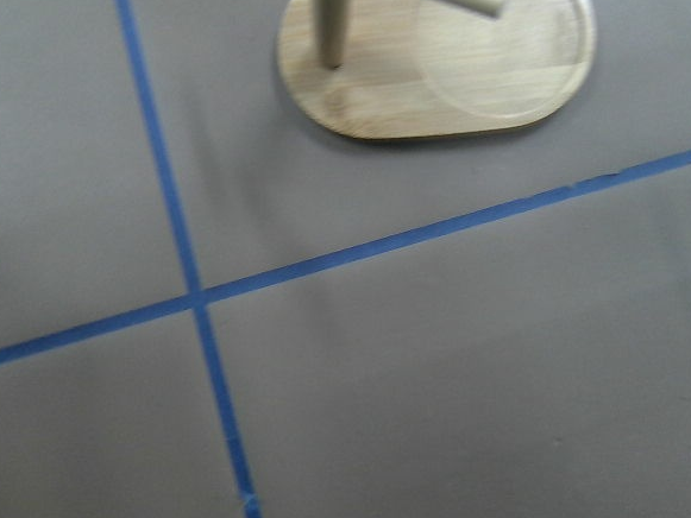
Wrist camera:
The distance between the lens and pixel (10, 466) is 13.9 in.
Pixel (457, 222) lies at roughly 15.1 in from the camera.
In the real scene, pixel (457, 222) and pixel (548, 176) are separated by 2.9 in, point to point.
Pixel (668, 295) is at a depth of 15.2 in.
The distance between the camera and pixel (105, 119) comes out to 14.9 in.
The distance between the lens and pixel (339, 461) is 14.3 in.
The distance between the lens and pixel (85, 351) is 14.3 in.
